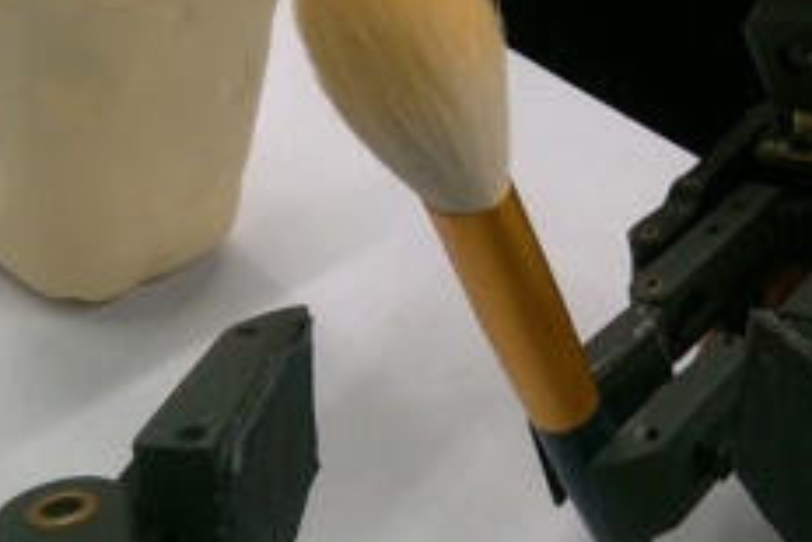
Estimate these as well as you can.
In a top-to-bottom list of what's in the photo, would the gold ferrule be placed ahead of the cream square cup?
1) yes 2) no
Answer: 2) no
Would the cream square cup have to move rightward in the picture to reach its centre?
1) yes 2) no
Answer: 1) yes
In top-left-origin pixel coordinates, is the y of the gold ferrule minus the y of the cream square cup negative or positive?
1) negative 2) positive
Answer: 2) positive
Should the operator aim the camera further right or left to frame the cream square cup in the middle?
1) right 2) left
Answer: 2) left
